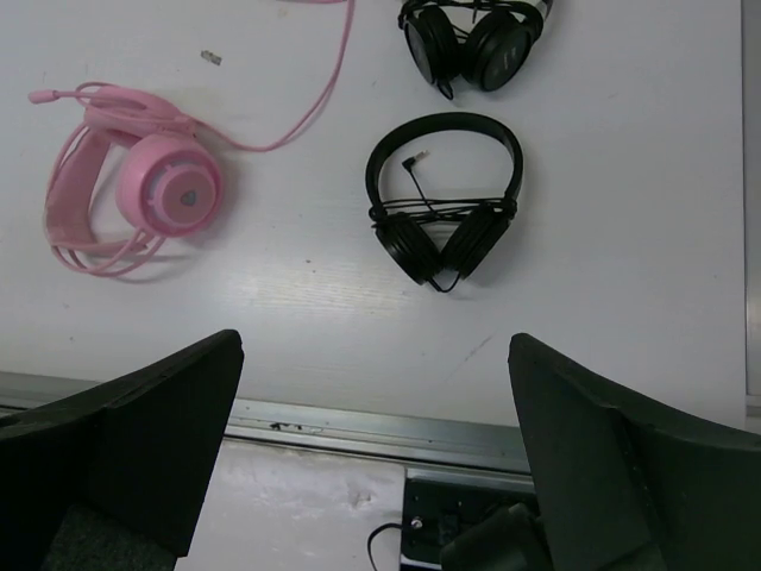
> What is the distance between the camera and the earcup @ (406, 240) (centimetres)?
40.9
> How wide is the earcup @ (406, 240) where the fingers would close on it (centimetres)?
3.6
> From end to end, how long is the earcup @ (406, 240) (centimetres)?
6.5
